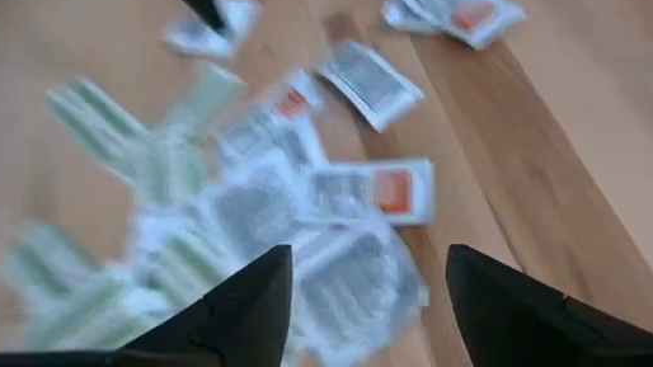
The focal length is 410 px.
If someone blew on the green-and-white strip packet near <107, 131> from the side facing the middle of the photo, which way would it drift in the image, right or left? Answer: left
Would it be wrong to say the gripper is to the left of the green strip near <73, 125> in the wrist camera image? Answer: yes
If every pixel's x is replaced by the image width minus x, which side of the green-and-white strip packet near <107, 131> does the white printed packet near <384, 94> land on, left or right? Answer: left
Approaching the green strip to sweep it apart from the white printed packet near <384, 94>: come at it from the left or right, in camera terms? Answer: right
